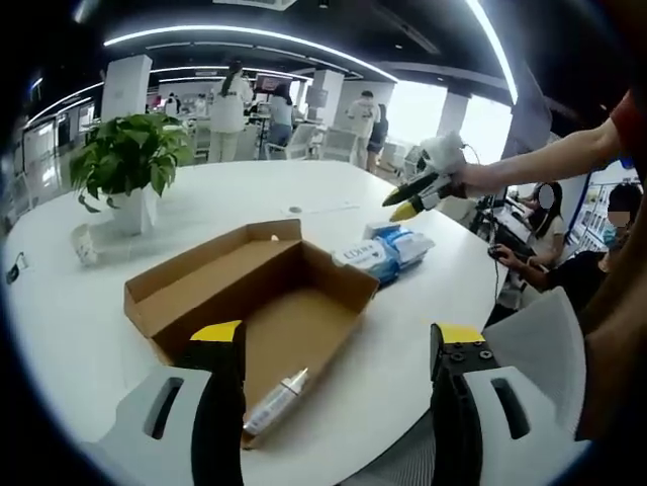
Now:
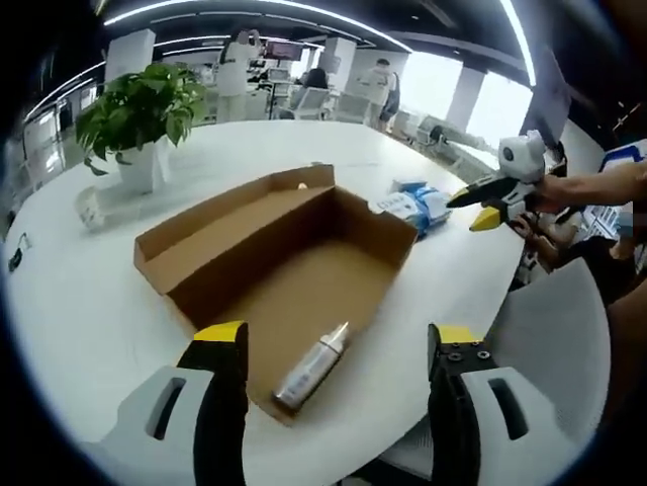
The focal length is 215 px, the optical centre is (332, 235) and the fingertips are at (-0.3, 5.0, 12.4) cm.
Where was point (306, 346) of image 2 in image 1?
[269, 385]
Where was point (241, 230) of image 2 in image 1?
[221, 281]
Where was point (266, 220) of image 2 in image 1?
[242, 272]
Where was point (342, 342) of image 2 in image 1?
[301, 385]
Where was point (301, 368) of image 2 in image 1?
[264, 404]
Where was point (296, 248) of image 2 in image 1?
[274, 294]
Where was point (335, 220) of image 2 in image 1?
[304, 270]
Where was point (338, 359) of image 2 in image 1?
[297, 399]
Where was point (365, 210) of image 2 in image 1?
[329, 263]
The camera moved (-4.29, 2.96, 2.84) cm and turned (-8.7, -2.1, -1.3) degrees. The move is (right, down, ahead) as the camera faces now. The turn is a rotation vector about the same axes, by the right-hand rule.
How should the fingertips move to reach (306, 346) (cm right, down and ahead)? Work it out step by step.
Match in image 1: (269, 385)
Lens distortion: too large to triangulate
Depth by eye ≈ 22.5 cm
Right of the camera ≈ -3.1 cm
Down from the camera ≈ 12.8 cm
Offset = (right, down, depth) - fingertips = (-3.1, 12.8, 22.5) - (-0.3, 5.0, 12.4) = (-2.8, 7.8, 10.1) cm
Between the fingers? no
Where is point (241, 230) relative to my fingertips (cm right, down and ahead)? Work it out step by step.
Match in image 1: (221, 281)
Lens distortion: too large to triangulate
Depth by eye ≈ 24.8 cm
Right of the camera ≈ -11.3 cm
Down from the camera ≈ -0.6 cm
Offset = (right, down, depth) - fingertips = (-11.3, -0.6, 24.8) - (-0.3, 5.0, 12.4) = (-11.0, -5.6, 12.4) cm
Between the fingers? no
